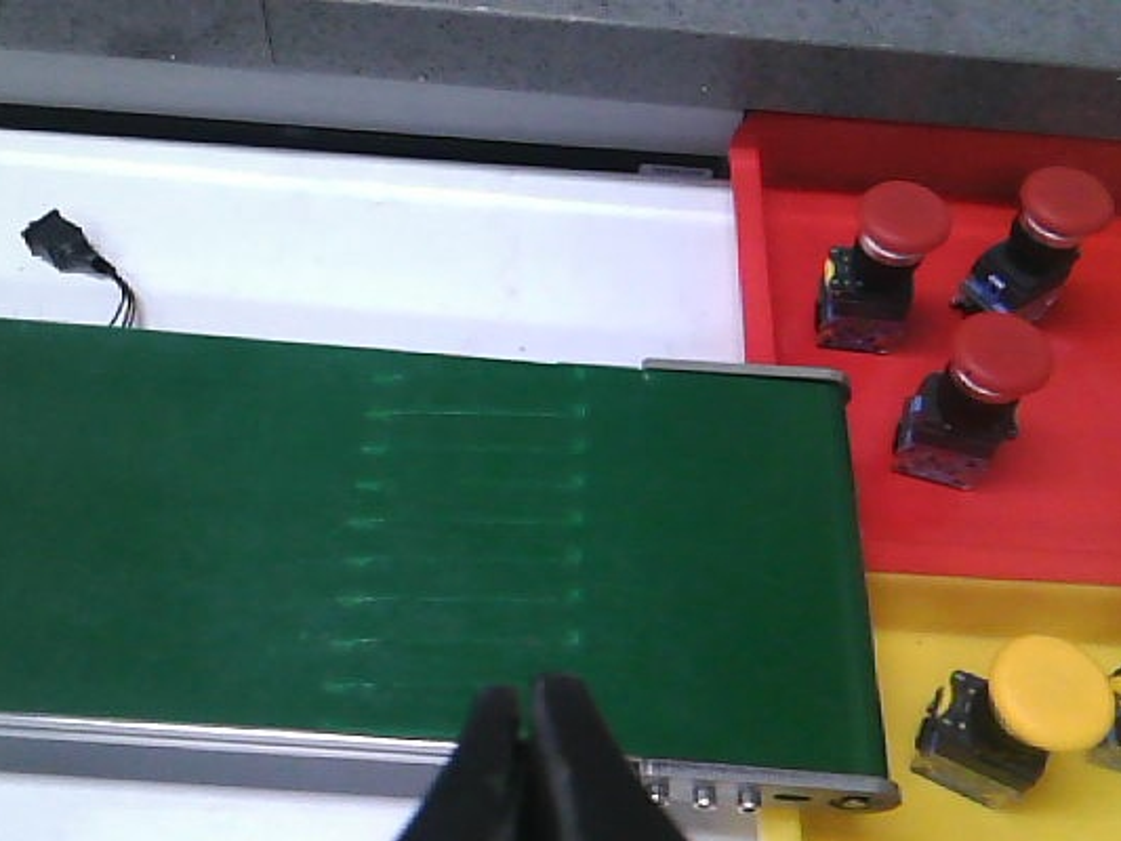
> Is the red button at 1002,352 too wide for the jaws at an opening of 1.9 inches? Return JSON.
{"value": false}
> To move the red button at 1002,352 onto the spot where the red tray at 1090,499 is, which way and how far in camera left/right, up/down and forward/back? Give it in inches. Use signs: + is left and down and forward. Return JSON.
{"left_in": -2.5, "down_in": 2.2, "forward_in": 2.2}
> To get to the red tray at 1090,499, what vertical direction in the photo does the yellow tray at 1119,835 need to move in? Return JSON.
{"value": "up"}
